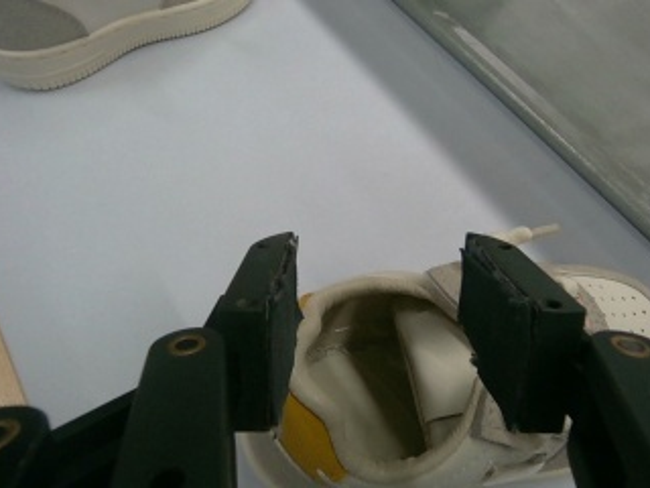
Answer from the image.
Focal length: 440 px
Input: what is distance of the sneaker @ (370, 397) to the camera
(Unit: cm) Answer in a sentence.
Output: The z-distance from the camera to the sneaker @ (370, 397) is 16.3 cm.
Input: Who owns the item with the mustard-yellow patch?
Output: I can't tell from the photo.
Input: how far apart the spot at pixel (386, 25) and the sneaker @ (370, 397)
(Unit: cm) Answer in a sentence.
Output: The real-world distance between the spot at pixel (386, 25) and the sneaker @ (370, 397) is approximately 23.1 cm.
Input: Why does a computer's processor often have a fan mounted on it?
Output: The fan carries heat away so the processor doesn't overheat.
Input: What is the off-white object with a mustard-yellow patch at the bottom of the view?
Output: A sneaker.
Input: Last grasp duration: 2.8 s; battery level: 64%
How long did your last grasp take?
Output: My last grasp took 2.8 seconds.
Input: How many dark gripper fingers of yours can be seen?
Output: Two.
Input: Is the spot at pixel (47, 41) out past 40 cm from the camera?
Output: No
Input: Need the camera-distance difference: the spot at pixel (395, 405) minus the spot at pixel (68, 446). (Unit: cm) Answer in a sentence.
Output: From the viewpoint, the spot at pixel (395, 405) is farther than the spot at pixel (68, 446) by approximately 10.4 cm.
